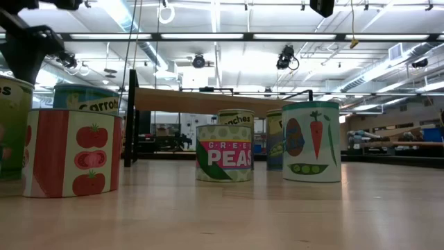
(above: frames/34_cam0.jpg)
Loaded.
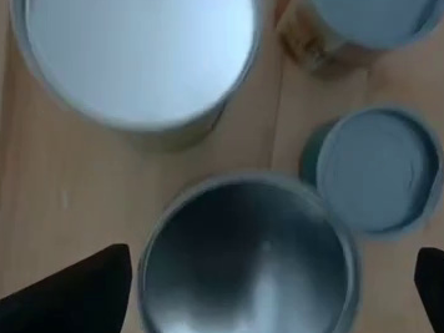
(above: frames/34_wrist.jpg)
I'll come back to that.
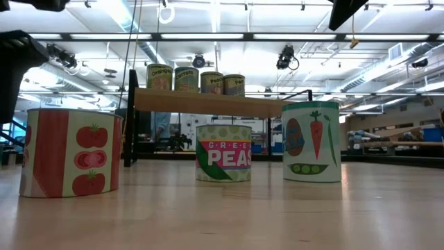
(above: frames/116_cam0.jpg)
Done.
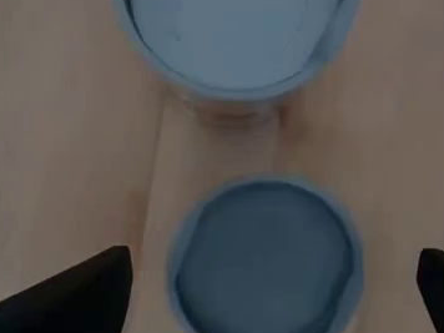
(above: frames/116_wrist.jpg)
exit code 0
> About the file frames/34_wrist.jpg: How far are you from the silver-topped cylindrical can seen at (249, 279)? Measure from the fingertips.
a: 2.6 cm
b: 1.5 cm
b
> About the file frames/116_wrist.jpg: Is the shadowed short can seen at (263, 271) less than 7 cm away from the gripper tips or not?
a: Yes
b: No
a
